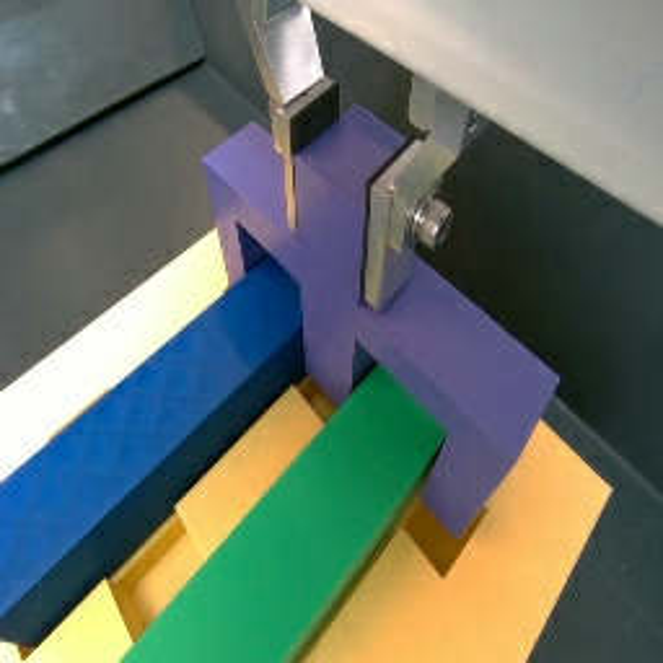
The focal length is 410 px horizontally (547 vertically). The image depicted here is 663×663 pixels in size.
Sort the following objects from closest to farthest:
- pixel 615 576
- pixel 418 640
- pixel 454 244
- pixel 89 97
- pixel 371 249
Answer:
1. pixel 371 249
2. pixel 418 640
3. pixel 615 576
4. pixel 454 244
5. pixel 89 97

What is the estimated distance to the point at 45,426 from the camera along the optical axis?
0.20 metres

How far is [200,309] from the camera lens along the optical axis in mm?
227

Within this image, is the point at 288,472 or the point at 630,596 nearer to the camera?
the point at 288,472

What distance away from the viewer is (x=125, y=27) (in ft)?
1.31

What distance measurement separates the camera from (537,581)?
0.544ft

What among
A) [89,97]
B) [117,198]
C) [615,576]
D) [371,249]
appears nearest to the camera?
[371,249]

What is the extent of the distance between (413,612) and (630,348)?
17.0 centimetres

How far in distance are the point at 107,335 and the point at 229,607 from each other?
0.450 feet

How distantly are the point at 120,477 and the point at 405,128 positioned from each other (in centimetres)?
24.4

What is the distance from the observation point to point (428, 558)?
18.4 cm

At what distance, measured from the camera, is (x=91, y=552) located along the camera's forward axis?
156 millimetres

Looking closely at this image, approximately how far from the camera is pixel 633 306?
8.59 inches

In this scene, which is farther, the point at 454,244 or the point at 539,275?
the point at 454,244

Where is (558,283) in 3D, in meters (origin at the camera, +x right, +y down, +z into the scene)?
(0.142, -0.022, 0.244)

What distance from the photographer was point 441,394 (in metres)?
0.13

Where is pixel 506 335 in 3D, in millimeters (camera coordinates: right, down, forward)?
(63, 1, 140)

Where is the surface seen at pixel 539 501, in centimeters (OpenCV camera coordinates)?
(9.7, 5.8, 18.1)

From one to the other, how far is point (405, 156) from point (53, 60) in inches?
15.95

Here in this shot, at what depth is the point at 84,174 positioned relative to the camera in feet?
1.18

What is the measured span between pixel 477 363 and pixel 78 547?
152 millimetres

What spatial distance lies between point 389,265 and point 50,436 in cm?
17.4

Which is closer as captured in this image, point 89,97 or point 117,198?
point 117,198
